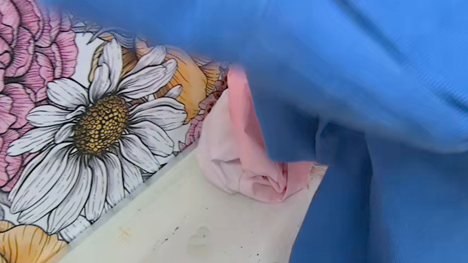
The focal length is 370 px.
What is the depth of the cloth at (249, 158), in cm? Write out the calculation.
Physical size ≈ 18.6 cm
Edge pixels: (212, 109), (281, 200)
Size in pixels = √((281 - 212)² + (200 - 109)²) = 114 px
Distance from the camera = focal length × physical size / size in pixels = 370 × 18.6 / 114 = 60.4 cm
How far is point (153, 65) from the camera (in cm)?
67.8
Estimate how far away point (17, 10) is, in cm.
51.0
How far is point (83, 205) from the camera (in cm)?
63.8
